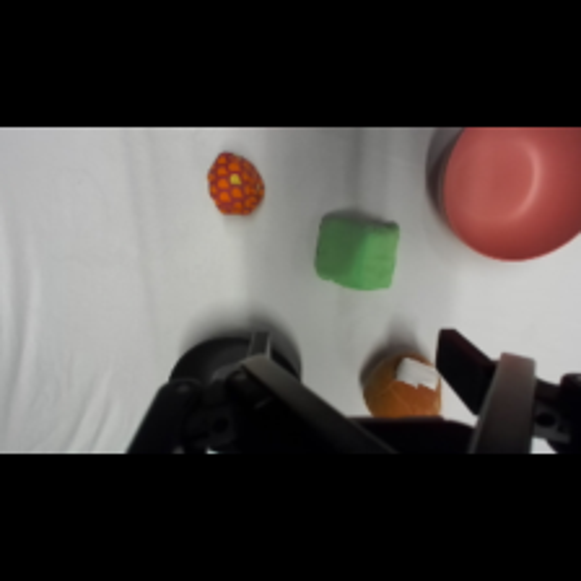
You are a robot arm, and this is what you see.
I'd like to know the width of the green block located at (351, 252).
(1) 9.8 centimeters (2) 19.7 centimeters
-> 1
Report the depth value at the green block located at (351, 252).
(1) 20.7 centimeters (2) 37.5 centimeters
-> 2
